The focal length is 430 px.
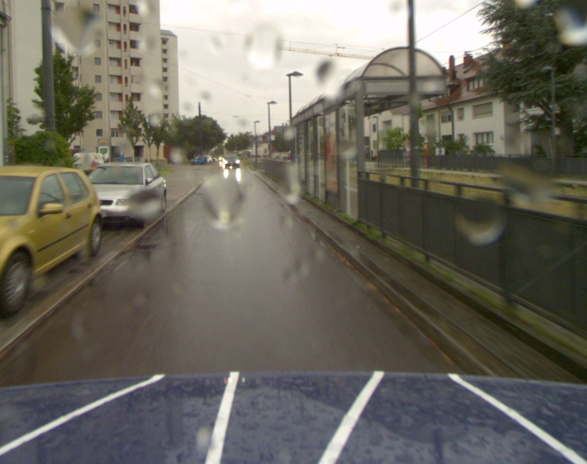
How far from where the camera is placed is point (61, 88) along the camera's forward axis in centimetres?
1802

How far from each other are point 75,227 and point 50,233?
70 centimetres

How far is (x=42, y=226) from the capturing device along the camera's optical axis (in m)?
4.48

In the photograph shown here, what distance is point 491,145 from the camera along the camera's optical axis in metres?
42.5

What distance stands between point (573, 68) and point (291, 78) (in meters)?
21.1

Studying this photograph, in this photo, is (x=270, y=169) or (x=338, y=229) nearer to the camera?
(x=338, y=229)

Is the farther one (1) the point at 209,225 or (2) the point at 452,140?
(2) the point at 452,140

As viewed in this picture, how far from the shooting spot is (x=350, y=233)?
785 centimetres

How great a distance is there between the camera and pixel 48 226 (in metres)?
4.58

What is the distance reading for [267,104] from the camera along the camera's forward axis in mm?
25907

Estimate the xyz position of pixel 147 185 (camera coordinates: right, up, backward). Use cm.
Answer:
(-349, 108, -958)

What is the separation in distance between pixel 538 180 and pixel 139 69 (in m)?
56.0

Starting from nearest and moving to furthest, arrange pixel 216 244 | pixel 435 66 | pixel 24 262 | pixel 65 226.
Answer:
pixel 24 262 < pixel 65 226 < pixel 435 66 < pixel 216 244

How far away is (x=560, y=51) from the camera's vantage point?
29.6m

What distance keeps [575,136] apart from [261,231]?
88.1 ft

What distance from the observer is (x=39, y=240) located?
4.56m

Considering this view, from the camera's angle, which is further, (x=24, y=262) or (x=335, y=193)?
(x=335, y=193)

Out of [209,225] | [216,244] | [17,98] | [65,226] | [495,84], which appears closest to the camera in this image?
[65,226]

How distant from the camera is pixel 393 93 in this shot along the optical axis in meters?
7.35

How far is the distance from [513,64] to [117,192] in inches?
1211

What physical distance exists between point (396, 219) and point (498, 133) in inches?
1603

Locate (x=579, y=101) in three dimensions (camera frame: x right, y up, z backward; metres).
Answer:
(15.27, 7.32, -24.92)

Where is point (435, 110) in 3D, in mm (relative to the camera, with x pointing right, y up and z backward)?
(16484, 14704, -52501)
